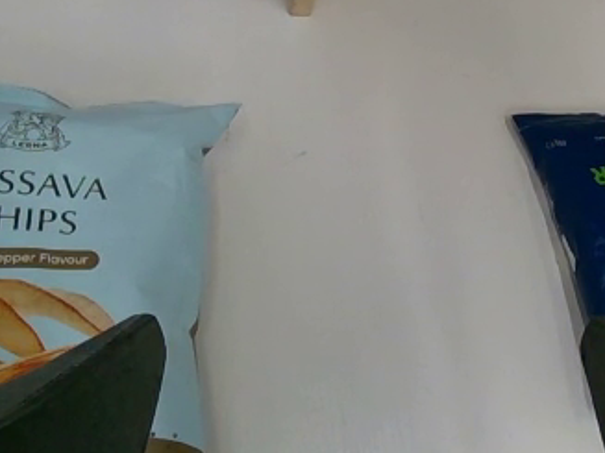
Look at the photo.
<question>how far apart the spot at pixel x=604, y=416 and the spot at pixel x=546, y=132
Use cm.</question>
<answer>34.9</answer>
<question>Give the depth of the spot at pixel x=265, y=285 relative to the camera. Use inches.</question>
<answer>16.0</answer>
